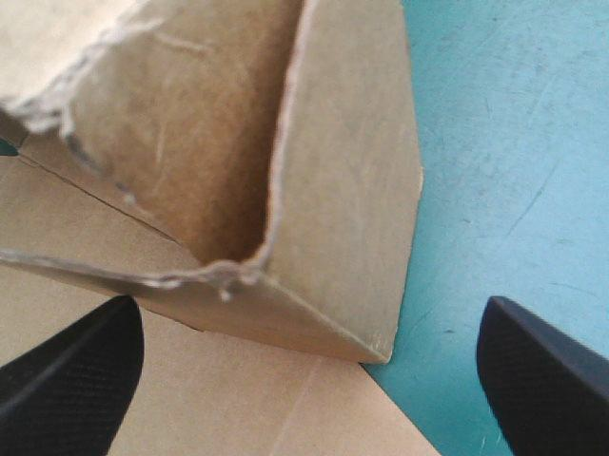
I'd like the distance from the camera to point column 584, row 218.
22.6 cm.
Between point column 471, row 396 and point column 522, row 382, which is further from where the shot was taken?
Farther: point column 471, row 396
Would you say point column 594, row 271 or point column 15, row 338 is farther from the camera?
It's point column 15, row 338.
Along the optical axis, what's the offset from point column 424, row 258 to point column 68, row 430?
I'd say -15.3 cm.
